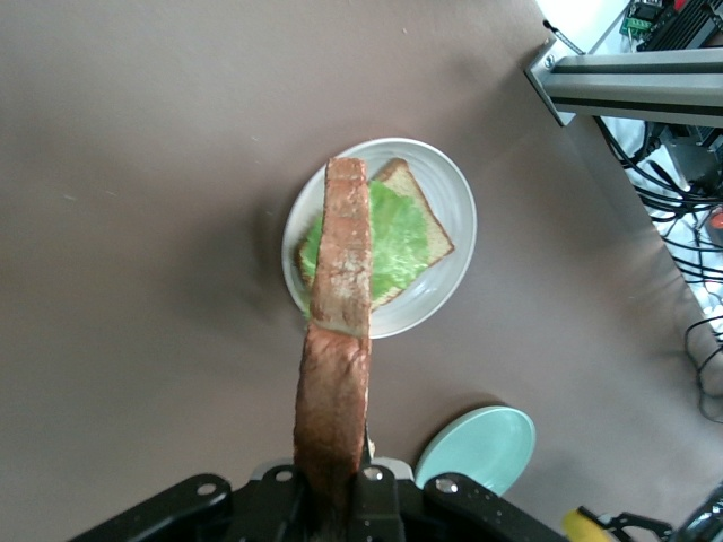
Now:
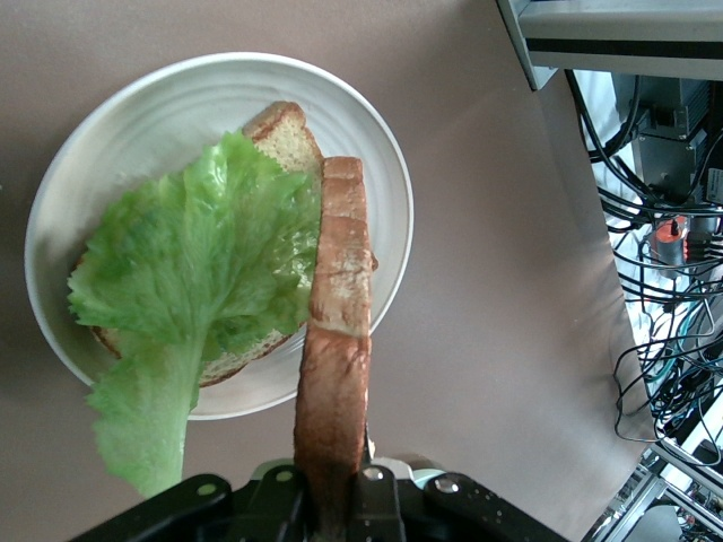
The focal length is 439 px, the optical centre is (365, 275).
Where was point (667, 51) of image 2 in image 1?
[631, 106]
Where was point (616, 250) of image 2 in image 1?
[666, 237]
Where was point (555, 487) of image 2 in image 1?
[635, 457]
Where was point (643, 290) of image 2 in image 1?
[703, 272]
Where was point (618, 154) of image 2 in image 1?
[649, 160]
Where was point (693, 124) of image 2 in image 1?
[706, 133]
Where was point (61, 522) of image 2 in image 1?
[275, 400]
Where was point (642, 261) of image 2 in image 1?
[699, 246]
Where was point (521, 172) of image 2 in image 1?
[560, 182]
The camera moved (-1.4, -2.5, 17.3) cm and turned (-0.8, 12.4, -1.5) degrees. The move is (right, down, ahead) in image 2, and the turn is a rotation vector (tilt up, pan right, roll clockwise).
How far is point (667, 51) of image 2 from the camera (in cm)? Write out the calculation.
In image 1: (631, 106)
Lens distortion: small
Without the rotation = (631, 106) rotated by (0.8, -12.4, 1.5) degrees = (519, 121)
Parallax in x = 519 - 667 = -148 px
Pixels from centre = 519 - 365 = 154 px
Depth = (focal length × move right - pixels from centre × move ahead) / parallax = (439 × (-1.4) - 154 × 17.3) / (-148) = (-614.6 - 2664.2) / (-148) = -3278.8 / (-148) = 22.2 cm
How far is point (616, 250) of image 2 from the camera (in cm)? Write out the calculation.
In image 1: (666, 237)
Lens distortion: small
Without the rotation = (666, 237) rotated by (0.8, -12.4, 1.5) degrees = (544, 241)
Parallax in x = 544 - 616 = -72 px
Pixels from centre = 544 - 365 = 179 px
Depth = (focal length × move right - pixels from centre × move ahead) / parallax = (439 × (-1.4) - 179 × 17.3) / (-72) = (-614.6 - 3096.7) / (-72) = -3711.3 / (-72) = 51.5 cm
